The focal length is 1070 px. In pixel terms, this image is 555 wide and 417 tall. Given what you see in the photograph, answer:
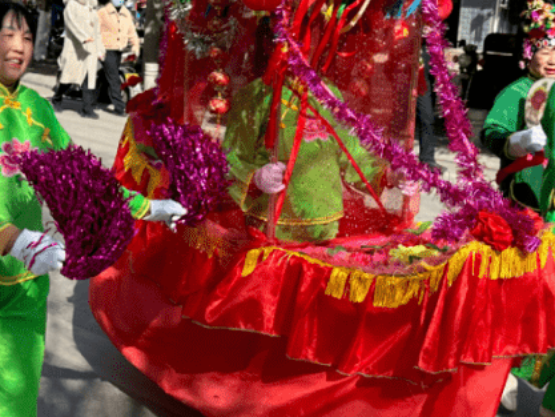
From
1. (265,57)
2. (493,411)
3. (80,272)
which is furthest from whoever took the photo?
(265,57)

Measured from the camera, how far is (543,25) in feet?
18.2

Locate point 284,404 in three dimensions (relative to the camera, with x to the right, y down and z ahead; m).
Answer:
(0.02, 0.71, 4.00)

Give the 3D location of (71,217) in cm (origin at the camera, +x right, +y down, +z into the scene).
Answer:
(-59, 3, 302)

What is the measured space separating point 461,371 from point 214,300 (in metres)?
1.00

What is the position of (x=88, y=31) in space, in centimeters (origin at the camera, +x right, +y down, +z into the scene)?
(-232, -219, 1293)

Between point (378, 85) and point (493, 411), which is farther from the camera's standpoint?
point (378, 85)

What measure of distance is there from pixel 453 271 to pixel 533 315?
0.29 m

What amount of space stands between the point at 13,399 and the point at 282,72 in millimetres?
1701

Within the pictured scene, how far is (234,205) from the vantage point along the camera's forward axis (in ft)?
15.0

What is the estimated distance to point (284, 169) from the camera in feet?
14.0

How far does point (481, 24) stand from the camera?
21.3m

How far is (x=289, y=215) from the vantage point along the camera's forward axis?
4400 mm

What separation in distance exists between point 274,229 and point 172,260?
0.57 meters

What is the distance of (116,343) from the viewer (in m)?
4.91

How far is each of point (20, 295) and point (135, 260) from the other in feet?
5.25

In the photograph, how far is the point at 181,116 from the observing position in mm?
4997

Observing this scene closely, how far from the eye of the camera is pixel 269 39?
4.48 metres

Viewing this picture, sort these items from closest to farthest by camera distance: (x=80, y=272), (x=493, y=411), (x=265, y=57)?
1. (x=80, y=272)
2. (x=493, y=411)
3. (x=265, y=57)

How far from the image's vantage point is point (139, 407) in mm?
4776

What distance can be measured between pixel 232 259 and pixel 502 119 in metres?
1.84

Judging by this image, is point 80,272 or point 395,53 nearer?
point 80,272
